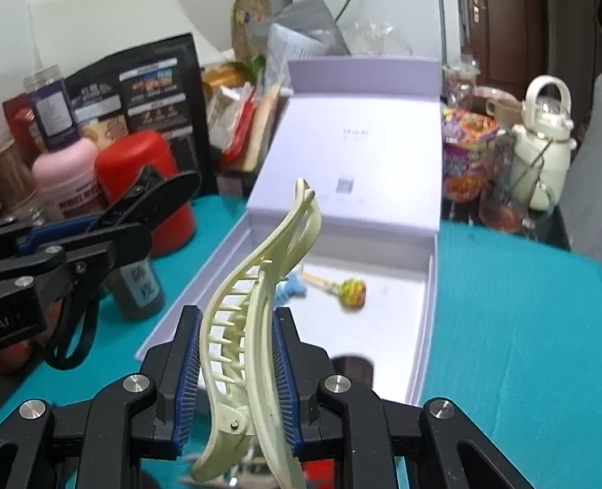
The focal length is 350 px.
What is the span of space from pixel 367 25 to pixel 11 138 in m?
0.689

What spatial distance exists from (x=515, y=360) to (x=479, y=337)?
0.046 meters

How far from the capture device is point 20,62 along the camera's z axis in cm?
34.6

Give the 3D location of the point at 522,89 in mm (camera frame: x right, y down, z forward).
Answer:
(2471, -1559, 2924)

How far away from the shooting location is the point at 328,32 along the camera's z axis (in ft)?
1.746

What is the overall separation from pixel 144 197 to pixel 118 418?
109 millimetres

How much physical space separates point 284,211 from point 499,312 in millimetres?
266

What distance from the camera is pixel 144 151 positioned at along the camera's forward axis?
1.223ft

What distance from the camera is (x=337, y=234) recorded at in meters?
0.386

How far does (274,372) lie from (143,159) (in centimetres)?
35.2

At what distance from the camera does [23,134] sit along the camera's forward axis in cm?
38.2

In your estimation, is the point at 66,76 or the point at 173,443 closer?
the point at 173,443

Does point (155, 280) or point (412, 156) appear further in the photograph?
point (412, 156)

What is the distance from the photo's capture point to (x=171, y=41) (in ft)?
1.315

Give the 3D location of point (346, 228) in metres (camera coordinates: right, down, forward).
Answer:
(0.049, -0.017, 0.376)

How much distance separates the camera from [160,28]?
550 millimetres

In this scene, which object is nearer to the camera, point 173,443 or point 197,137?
point 173,443

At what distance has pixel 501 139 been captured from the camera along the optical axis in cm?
42.5

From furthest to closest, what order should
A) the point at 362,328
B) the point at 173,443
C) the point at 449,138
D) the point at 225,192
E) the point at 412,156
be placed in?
the point at 225,192
the point at 449,138
the point at 412,156
the point at 362,328
the point at 173,443

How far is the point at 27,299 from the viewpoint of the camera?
83 millimetres

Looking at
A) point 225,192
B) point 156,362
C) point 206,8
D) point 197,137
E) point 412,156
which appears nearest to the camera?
point 156,362

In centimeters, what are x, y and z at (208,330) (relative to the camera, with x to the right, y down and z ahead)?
(-2.9, 2.8, 10.6)

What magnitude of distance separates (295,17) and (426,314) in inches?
21.53
